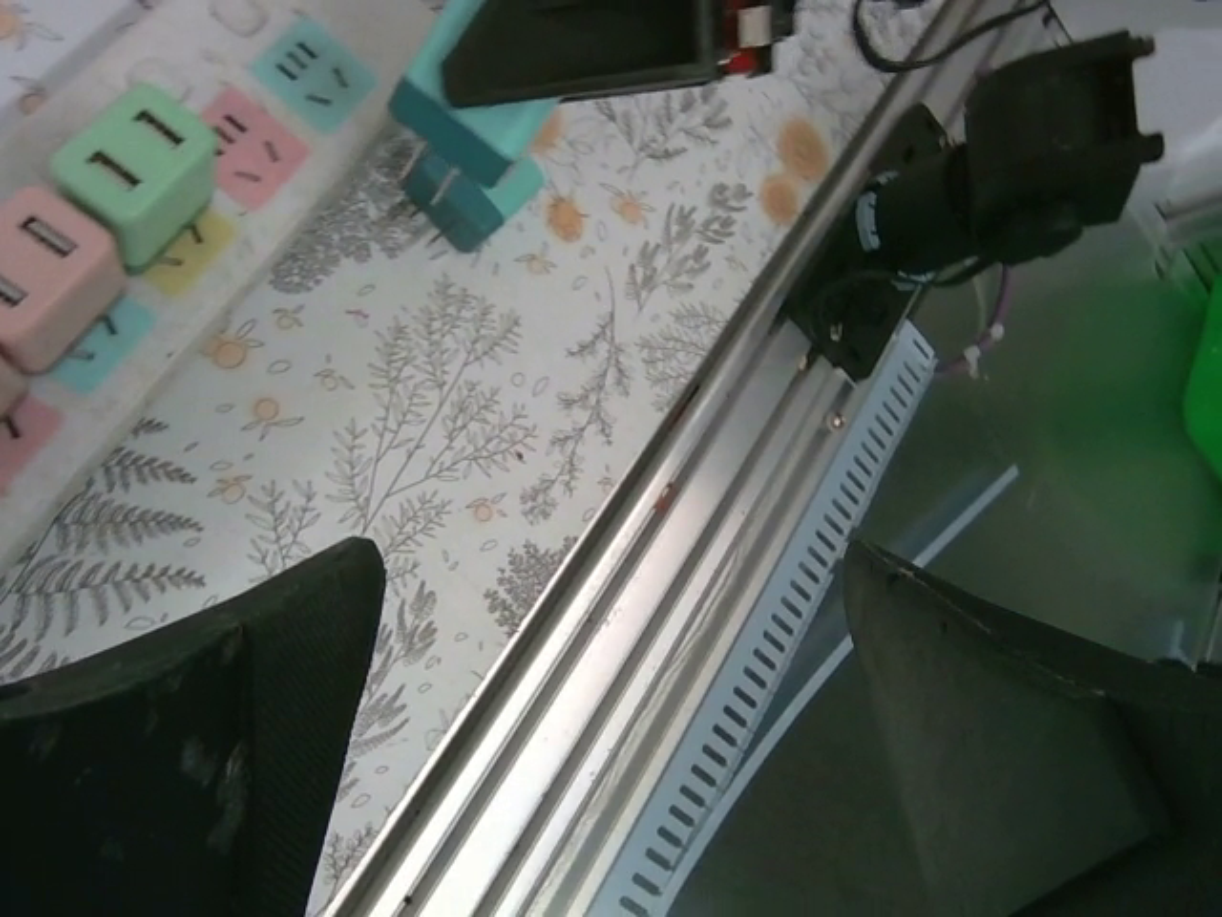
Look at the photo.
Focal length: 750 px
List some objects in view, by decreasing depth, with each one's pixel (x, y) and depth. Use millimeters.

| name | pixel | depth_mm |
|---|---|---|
| bright green object | [1203, 394] | 627 |
| metal rail | [676, 558] | 374 |
| pink block | [256, 153] | 266 |
| bright green object | [144, 169] | 208 |
| pink block | [60, 270] | 197 |

